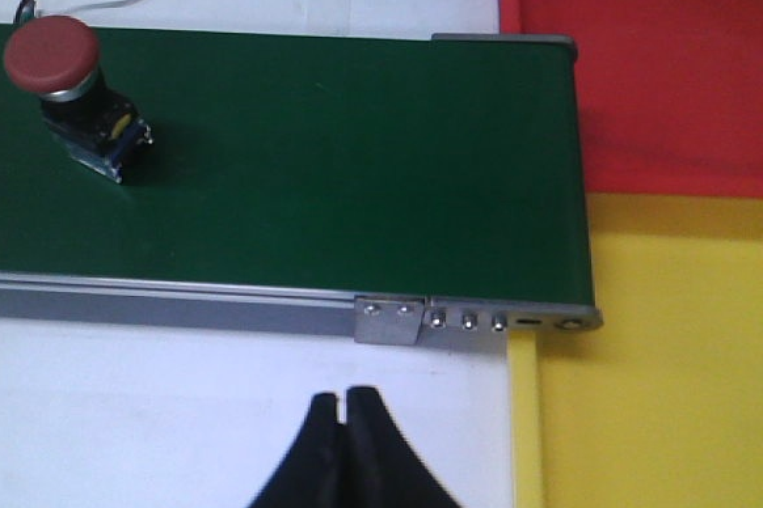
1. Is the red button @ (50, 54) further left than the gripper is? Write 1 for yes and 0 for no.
1
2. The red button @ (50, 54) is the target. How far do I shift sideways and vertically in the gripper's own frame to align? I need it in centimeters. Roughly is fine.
left by 12 cm and up by 6 cm
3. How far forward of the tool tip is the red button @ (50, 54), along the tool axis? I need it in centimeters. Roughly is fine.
17 cm
